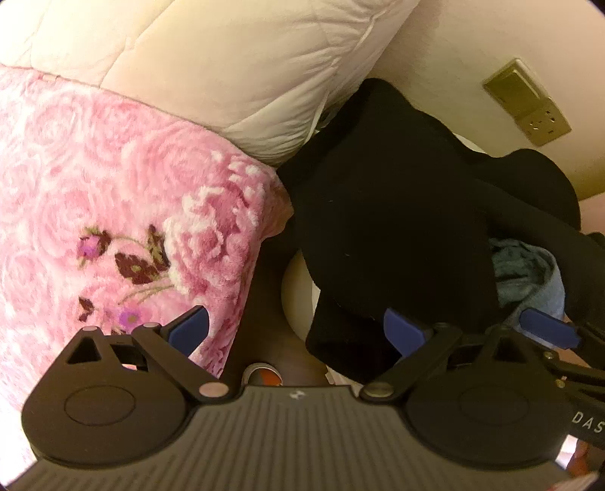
Input: How far does the camera sit from the pink floral blanket at 114,196? Use a full sentence.
Output: The camera is separated from the pink floral blanket at 114,196 by 10.3 inches.
Input: Ranking the point at 390,250 and the point at 208,150 by distance from the camera, which comes out farther? Use a full sentence.
Output: Measured from the camera, the farther of the point at 390,250 and the point at 208,150 is the point at 208,150.
Input: Along the viewing direction, how far away is the point at 228,20? Use a full sentence.
Output: Along the camera's viewing axis, the point at 228,20 is 7.1 inches out.
Input: Estimate how far from the lens the point at 263,154 is. Use a full sentence.
Output: The point at 263,154 appears at a camera distance of 14.3 inches.
Input: camera-to-point at 284,143 minus camera-to-point at 404,229? Use a full sentence.
Output: The distance from the camera to the point at 284,143 minus the distance to the point at 404,229 comes out to 5.7 inches.
